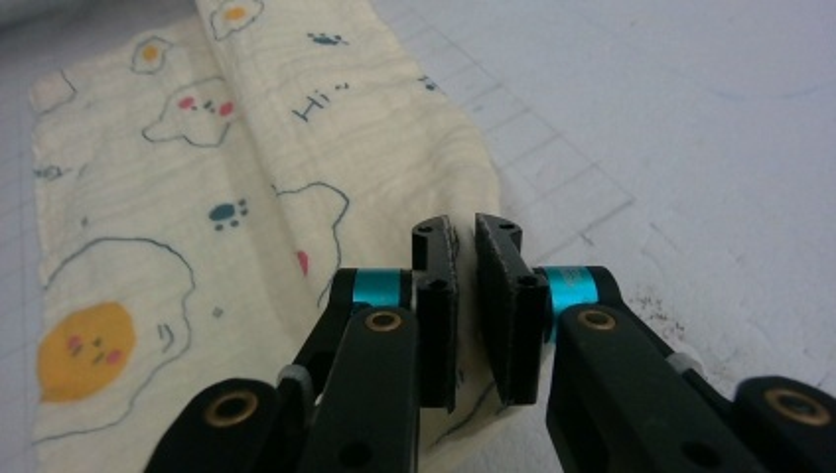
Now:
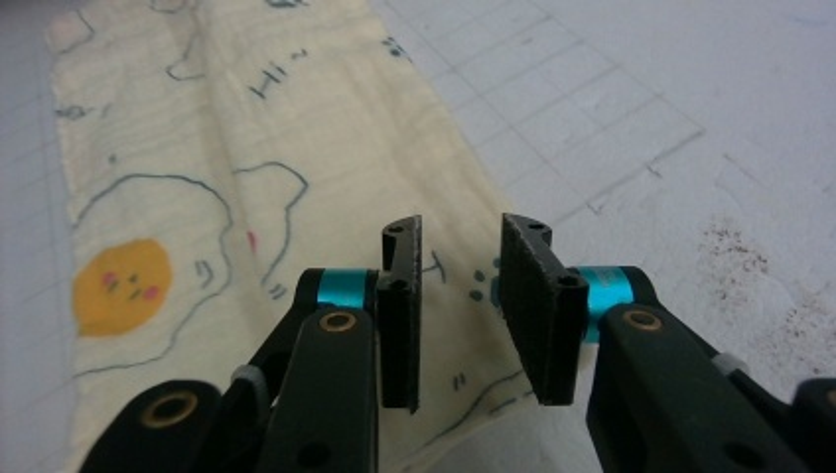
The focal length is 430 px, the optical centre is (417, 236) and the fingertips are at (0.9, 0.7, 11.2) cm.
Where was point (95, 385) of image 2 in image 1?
[53, 452]
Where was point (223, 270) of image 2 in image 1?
[183, 334]
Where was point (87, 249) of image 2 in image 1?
[56, 312]
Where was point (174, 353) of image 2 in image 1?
[133, 417]
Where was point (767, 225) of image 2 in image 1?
[686, 293]
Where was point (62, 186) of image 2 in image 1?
[36, 246]
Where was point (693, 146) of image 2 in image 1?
[623, 215]
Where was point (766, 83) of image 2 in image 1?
[691, 154]
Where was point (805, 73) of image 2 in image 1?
[725, 145]
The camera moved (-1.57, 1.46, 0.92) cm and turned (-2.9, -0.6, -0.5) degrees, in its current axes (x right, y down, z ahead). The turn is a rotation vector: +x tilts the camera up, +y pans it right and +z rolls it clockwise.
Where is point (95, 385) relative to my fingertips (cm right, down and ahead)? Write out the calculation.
In image 1: (53, 452)
Lens distortion: small
With the camera's turn undone = (53, 452) rotated by (2.9, 0.6, 0.5) degrees = (67, 421)
Shift in y = 421 - 385 = 36 px
Pixels from centre = 421 - 236 = 185 px
Depth = (focal length · move down - pixels from centre · move ahead) / shift = (430 · 1.46 - 185 · 0.92) / 36 = (627.8 - 170.2) / 36 = 457.6 / 36 = 12.7 cm
Right of the camera = (x - centre x) · depth / focal length = (95 - 417) · 12.7 / 430 = -9.5 cm
Down from the camera = (y - centre y) · depth / focal length = (385 - 236) · 12.7 / 430 = 4.4 cm
From the fingertips = (right, down, depth) - fingertips = (-9.5, 4.4, 12.7) - (0.9, 0.7, 11.2) = (-10.4, 3.7, 1.5) cm
Between the fingers? no
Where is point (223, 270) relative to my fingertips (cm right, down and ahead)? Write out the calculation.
In image 1: (183, 334)
Lens distortion: small
With the camera's turn undone = (183, 334) rotated by (2.9, 0.6, 0.5) degrees = (190, 309)
Shift in y = 309 - 270 = 39 px
Pixels from centre = 309 - 236 = 73 px
Depth = (focal length · move down - pixels from centre · move ahead) / shift = (430 · 1.46 - 73 · 0.92) / 39 = (627.8 - 67.16) / 39 = 560.64 / 39 = 14.4 cm
Right of the camera = (x - centre x) · depth / focal length = (223 - 417) · 14.4 / 430 = -6.5 cm
Down from the camera = (y - centre y) · depth / focal length = (270 - 236) · 14.4 / 430 = 1.1 cm
From the fingertips = (right, down, depth) - fingertips = (-6.5, 1.1, 14.4) - (0.9, 0.7, 11.2) = (-7.4, 0.4, 3.2) cm
Between the fingers? no
